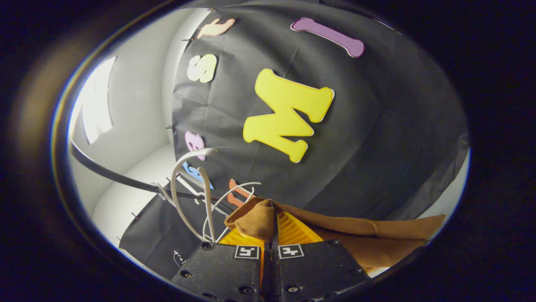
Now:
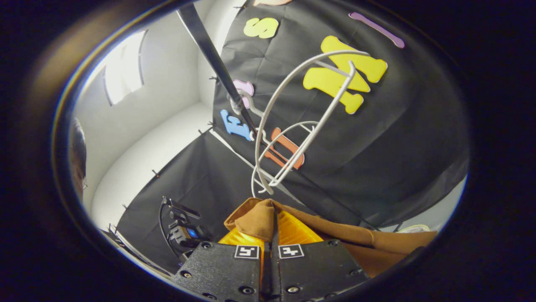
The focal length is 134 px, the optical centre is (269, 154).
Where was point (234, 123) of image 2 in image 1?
[195, 173]
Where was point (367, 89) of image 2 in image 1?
[311, 132]
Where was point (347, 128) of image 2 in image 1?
[296, 176]
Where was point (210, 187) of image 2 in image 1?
[187, 231]
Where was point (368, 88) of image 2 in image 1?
[311, 131]
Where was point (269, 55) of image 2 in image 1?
[210, 103]
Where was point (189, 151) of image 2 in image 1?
[162, 197]
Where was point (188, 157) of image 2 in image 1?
[162, 202]
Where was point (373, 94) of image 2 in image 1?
[318, 135]
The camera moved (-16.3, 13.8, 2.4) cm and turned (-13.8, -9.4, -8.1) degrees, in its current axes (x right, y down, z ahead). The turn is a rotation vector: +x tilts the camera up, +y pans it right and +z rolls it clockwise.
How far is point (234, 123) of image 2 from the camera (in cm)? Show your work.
Match in image 1: (195, 173)
Lens distortion: too large to triangulate
Estimated depth ~ 113.1 cm
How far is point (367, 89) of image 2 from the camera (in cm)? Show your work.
Match in image 1: (311, 132)
Lens distortion: too large to triangulate
Estimated depth ~ 38.5 cm
